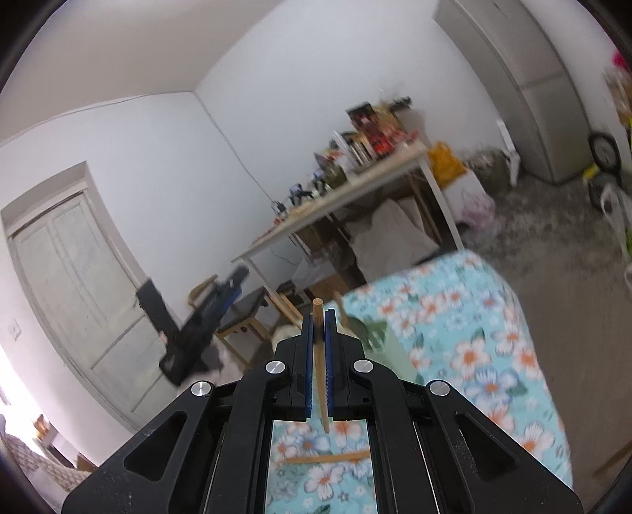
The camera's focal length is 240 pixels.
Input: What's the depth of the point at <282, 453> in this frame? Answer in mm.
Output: The camera is 320 mm from the point at <282, 453>.
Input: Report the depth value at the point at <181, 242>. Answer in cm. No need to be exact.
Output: Somewhere near 160 cm.
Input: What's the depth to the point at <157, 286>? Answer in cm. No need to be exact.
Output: The point at <157, 286> sits about 134 cm away.
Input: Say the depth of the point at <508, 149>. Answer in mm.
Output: Somewhere near 1380 mm.
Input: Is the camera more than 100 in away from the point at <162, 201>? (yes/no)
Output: no
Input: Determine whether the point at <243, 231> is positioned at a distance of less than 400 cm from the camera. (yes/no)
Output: yes
